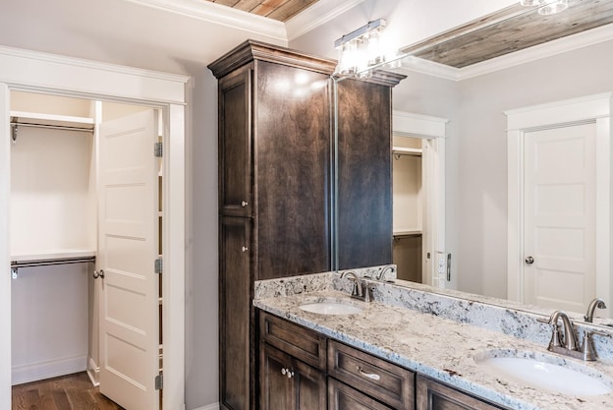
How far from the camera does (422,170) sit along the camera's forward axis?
2.21 meters

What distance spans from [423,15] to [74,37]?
1827 millimetres

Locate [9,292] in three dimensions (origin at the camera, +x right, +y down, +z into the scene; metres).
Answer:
(-1.49, 0.44, 2.14)

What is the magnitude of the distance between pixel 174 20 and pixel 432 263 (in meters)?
2.04

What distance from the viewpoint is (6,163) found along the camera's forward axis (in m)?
2.13

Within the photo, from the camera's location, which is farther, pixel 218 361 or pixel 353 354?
pixel 218 361

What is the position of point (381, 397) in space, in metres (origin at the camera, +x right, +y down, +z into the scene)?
(0.27, 0.70, 1.55)

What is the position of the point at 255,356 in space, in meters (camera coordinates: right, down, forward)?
(-0.28, 0.84, 2.38)

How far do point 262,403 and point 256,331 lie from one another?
37cm

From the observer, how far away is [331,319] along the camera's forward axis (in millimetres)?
1937

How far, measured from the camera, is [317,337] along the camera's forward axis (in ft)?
6.18

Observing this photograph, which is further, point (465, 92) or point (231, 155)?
point (231, 155)

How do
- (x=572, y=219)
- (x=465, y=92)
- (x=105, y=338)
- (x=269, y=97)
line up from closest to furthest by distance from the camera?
(x=572, y=219) → (x=465, y=92) → (x=269, y=97) → (x=105, y=338)

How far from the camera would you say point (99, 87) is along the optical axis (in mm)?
2337

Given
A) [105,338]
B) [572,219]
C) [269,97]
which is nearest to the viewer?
[572,219]

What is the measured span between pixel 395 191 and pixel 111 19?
184 centimetres

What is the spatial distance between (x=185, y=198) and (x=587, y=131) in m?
2.08

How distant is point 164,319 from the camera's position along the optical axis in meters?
2.61

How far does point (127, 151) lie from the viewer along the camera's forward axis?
2884 mm

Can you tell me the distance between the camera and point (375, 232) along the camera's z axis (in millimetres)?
2517

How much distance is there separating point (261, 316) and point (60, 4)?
1.96m

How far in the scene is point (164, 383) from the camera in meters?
2.61

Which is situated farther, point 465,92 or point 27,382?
point 27,382
